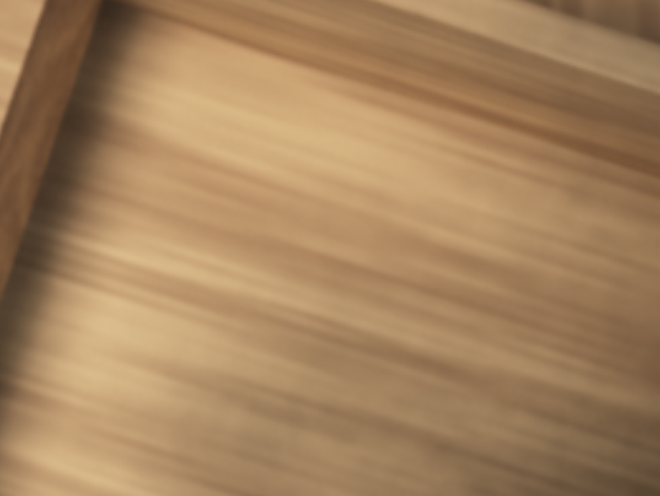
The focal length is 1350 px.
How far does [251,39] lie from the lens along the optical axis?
208 millimetres

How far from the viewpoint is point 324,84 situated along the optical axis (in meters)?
0.21

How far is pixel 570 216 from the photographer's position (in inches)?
8.47

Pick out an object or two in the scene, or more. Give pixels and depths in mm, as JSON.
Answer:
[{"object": "tray", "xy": [383, 347], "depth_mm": 210}]

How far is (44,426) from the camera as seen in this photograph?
204 mm

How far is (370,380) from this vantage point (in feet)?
0.69
